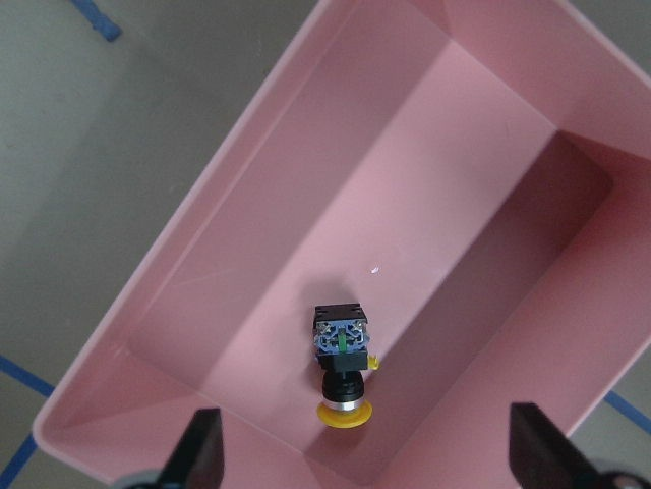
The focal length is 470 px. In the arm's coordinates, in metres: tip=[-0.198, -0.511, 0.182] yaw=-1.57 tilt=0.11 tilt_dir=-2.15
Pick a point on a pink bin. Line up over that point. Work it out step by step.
Pink bin: at (434, 165)
Spot straight below the gripper: (322, 288)
Offset right in the image ≈ 0.078 m
Offset up in the image ≈ 0.083 m
Image right, in the arm's axes = (cos(yaw), sin(yaw)) = (cos(-1.57), sin(-1.57)) = (0.001, -1.000)
Image up, in the arm's axes = (-sin(yaw), cos(yaw)) = (1.000, 0.001)
Move = offset right * image right + offset up * image up = 0.078 * (0.001, -1.000) + 0.083 * (1.000, 0.001) = (0.083, -0.078) m
Goal = tip + move = (-0.198, -0.511) + (0.083, -0.078) = (-0.115, -0.589) m
Distance to move = sqrt(0.083^2 + (-0.078)^2) = 0.114 m
Lined up already (within 0.02 m)? 0.114 >= 0.02, so no
